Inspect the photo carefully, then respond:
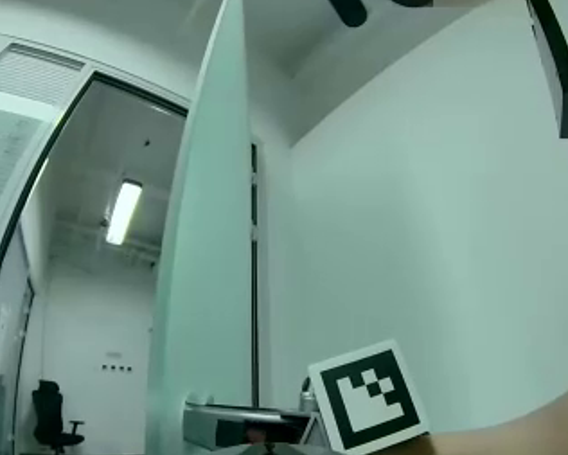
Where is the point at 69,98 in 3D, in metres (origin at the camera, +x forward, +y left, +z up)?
(0.869, 0.772, 0.542)

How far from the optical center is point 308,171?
1486mm

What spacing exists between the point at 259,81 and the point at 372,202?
1271 mm

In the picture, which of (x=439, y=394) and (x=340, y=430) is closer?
(x=340, y=430)

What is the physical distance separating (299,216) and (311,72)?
58.25 inches

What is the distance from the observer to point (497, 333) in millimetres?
601

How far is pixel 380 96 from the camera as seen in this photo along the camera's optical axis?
1326mm

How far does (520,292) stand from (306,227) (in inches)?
35.67

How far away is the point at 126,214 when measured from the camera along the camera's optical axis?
257.0cm

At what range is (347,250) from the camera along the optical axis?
1.093 meters

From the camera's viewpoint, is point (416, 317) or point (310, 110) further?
point (310, 110)

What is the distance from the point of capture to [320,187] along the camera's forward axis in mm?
1364

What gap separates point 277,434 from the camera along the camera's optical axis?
14.4 centimetres

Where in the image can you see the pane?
(207, 214)

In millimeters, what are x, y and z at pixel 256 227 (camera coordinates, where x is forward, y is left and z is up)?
(1150, 115, 2)

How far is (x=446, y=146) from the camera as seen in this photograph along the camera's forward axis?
96.1 centimetres

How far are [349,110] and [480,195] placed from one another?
2.811 feet

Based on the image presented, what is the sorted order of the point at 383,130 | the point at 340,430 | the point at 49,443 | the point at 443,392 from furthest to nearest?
the point at 49,443
the point at 383,130
the point at 443,392
the point at 340,430
